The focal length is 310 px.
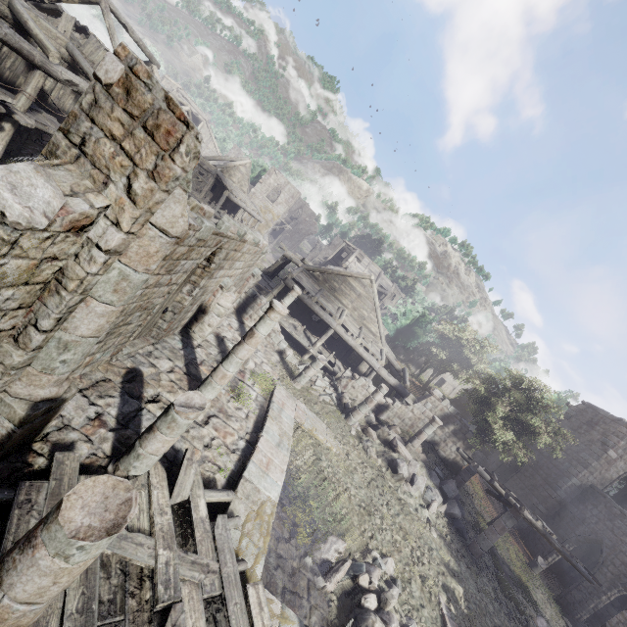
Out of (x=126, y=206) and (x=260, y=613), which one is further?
(x=260, y=613)

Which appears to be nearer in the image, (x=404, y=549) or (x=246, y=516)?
(x=246, y=516)

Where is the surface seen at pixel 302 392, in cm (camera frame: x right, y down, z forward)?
(-59, 416, 1653)

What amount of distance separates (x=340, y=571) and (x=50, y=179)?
10653mm

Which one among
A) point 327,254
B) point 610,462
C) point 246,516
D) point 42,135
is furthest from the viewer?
point 327,254

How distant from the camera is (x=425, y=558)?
11.7 meters

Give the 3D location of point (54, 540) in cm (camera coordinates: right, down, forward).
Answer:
(-179, 157, 216)

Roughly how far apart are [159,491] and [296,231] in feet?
235

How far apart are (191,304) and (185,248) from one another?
4.53 m

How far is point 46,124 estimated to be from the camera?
42.4 ft

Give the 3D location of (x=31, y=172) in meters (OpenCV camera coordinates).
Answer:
(-2.76, -1.38, 3.07)

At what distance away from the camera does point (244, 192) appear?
37500 mm

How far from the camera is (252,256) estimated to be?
13.6m

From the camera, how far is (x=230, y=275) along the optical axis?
13016 millimetres

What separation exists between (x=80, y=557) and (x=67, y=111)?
812 inches

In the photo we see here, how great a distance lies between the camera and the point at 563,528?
20484mm

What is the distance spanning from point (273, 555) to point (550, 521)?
2333 centimetres

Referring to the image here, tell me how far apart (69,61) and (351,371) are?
21773 millimetres

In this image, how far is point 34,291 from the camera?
3867 millimetres

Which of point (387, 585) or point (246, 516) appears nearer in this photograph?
point (246, 516)

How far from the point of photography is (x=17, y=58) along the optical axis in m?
12.6

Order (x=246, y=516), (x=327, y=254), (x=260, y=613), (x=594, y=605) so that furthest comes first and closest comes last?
1. (x=327, y=254)
2. (x=594, y=605)
3. (x=246, y=516)
4. (x=260, y=613)

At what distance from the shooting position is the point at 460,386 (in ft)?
160
